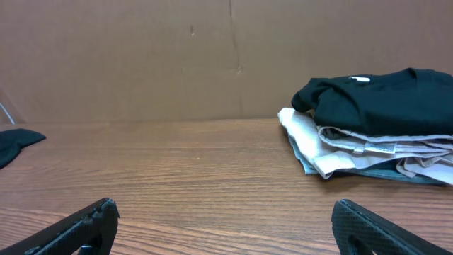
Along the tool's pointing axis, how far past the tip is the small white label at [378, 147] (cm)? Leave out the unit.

20.7

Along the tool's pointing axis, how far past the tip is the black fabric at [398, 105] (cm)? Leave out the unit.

22.6

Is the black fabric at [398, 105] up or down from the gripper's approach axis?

down

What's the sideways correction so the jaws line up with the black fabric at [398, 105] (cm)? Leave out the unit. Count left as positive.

-23.8

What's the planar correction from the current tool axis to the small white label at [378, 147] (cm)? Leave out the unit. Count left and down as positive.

-21.4, 8.8

